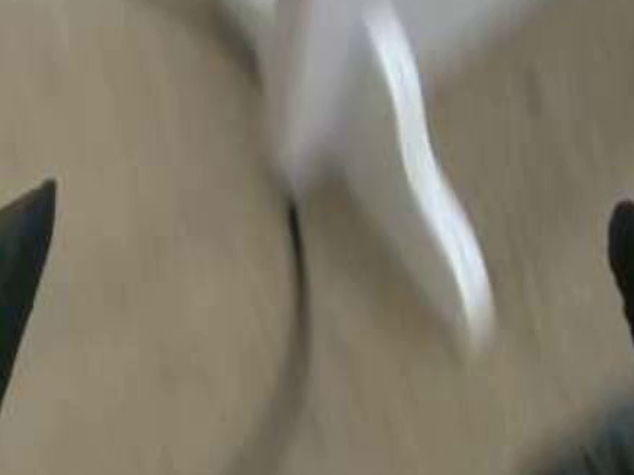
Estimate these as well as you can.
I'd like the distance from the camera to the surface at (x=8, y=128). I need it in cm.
Approximately 51.1 cm.
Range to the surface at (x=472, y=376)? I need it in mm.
I'd estimate 483 mm.
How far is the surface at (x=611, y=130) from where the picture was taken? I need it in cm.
Roughly 59.7 cm.
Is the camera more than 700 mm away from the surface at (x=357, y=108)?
no
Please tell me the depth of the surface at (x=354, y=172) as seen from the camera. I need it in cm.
I'd estimate 51.8 cm.
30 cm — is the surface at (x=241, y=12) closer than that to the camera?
no
